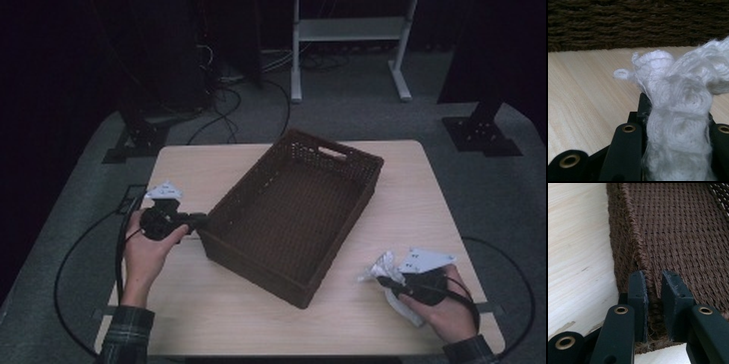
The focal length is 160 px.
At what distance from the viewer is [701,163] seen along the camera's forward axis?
6.1cm

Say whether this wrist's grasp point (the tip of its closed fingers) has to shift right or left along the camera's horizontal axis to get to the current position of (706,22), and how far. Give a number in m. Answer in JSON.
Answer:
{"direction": "right", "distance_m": 0.059}

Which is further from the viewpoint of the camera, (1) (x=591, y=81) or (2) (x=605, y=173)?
(1) (x=591, y=81)

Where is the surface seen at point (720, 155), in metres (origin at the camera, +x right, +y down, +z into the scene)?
(0.030, 0.024, 0.058)

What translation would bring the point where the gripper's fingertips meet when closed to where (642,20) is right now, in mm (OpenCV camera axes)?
(-13, -79, 60)

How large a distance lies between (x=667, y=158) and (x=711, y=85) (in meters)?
0.037

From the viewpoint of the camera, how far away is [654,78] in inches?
3.23

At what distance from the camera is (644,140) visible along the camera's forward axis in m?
0.074

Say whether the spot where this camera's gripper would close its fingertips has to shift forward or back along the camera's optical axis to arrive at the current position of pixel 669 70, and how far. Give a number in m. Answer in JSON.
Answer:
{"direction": "back", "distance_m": 0.033}

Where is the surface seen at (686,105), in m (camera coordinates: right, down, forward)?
(0.020, 0.007, 0.068)

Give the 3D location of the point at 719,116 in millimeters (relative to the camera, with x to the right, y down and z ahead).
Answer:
(82, 26, 160)

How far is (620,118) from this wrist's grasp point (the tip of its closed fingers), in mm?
59

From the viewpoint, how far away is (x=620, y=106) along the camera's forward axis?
162 mm

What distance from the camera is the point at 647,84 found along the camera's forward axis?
0.084m

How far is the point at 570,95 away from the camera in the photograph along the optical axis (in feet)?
0.545

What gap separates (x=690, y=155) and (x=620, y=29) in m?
0.152

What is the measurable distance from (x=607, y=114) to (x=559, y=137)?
44mm

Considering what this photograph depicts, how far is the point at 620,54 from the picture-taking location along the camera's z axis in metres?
0.197

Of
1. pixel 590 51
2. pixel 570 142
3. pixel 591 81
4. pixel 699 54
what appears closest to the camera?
pixel 699 54

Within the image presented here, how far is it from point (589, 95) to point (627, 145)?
4.46 inches

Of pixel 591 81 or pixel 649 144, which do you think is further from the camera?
pixel 591 81

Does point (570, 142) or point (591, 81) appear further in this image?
point (591, 81)

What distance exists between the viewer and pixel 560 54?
19.2 cm

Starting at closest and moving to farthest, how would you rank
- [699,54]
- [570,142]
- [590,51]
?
[699,54], [570,142], [590,51]

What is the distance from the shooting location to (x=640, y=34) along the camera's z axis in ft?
0.606

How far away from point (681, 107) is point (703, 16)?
0.144 metres

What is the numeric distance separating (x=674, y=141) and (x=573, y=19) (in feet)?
0.501
